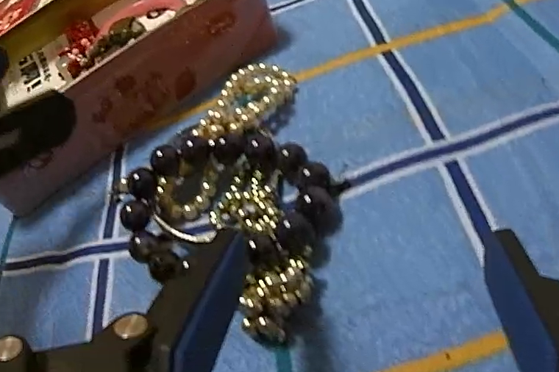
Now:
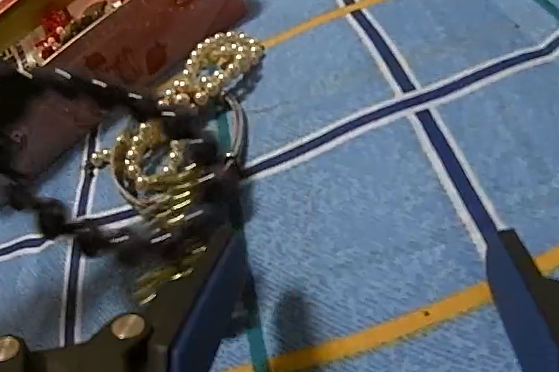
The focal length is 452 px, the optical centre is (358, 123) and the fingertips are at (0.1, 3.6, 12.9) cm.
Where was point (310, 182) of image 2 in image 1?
[340, 225]
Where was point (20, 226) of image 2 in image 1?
[40, 240]
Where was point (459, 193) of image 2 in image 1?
[483, 245]
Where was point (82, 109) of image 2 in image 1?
[109, 129]
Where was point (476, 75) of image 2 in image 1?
[504, 128]
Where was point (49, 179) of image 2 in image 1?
[72, 196]
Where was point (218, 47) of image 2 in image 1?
[252, 79]
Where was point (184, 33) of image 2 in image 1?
[215, 60]
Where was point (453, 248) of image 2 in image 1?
[476, 297]
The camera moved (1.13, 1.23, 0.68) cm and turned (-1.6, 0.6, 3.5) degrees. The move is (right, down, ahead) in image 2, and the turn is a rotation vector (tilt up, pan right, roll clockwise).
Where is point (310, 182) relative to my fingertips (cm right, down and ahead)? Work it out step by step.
Match in image 1: (340, 225)
Lens distortion: small
Without the rotation = (340, 225) rotated by (1.6, -0.6, -3.5) degrees = (341, 213)
Parallax in x = 341 − 310 = 31 px
Pixels from centre = 341 − 358 = -17 px
Depth = (focal length × move right − pixels from centre × move ahead) ÷ parallax = (452 × 1.13 − (-17) × 0.68) ÷ 31 = (510.76 − (-11.56)) ÷ 31 = 522.32 ÷ 31 = 16.8 cm
Right of the camera = (x − centre x) × depth ÷ focal length = (310 − 358) × 16.8 ÷ 452 = -1.8 cm
Down from the camera = (y − centre y) × depth ÷ focal length = (182 − 123) × 16.8 ÷ 452 = 2.2 cm
From the fingertips = (right, down, depth) − fingertips = (-1.8, 2.2, 16.8) − (0.1, 3.6, 12.9) = (-1.9, -1.4, 3.9) cm
Would the fingertips close on that exact spot? no
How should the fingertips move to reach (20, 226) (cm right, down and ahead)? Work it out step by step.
Match in image 1: (40, 240)
Lens distortion: too large to triangulate
Depth by eye ≈ 17.8 cm
Right of the camera ≈ -17.3 cm
Down from the camera ≈ 5.3 cm
From the fingertips = (right, down, depth) − fingertips = (-17.3, 5.3, 17.8) − (0.1, 3.6, 12.9) = (-17.4, 1.7, 4.9) cm
Would the fingertips close on that exact spot? no
